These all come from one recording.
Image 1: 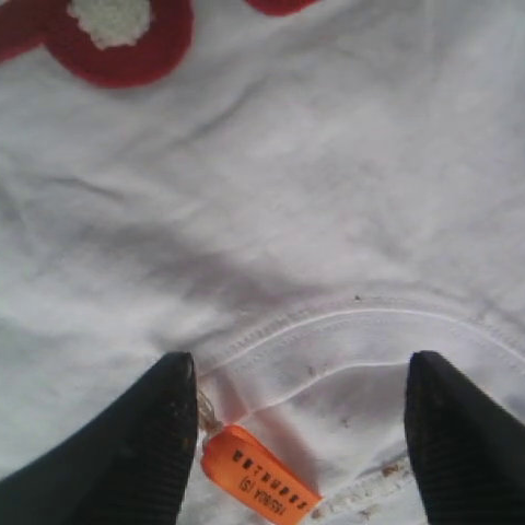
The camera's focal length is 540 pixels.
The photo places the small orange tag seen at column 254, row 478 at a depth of 14.3 cm.
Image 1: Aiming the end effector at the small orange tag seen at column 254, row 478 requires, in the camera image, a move down.
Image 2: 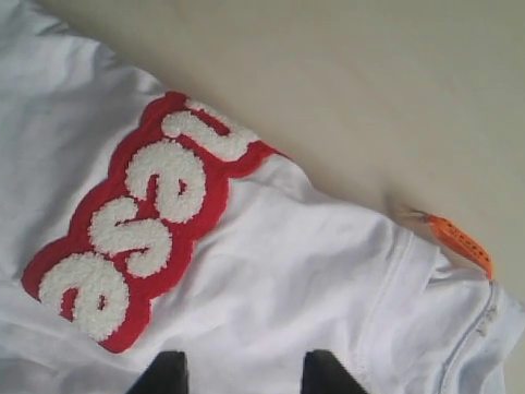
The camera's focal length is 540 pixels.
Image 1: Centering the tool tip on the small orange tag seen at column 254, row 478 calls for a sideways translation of 1.3 cm left.
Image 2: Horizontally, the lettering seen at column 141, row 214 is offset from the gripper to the left.
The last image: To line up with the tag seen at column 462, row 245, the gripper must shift right.
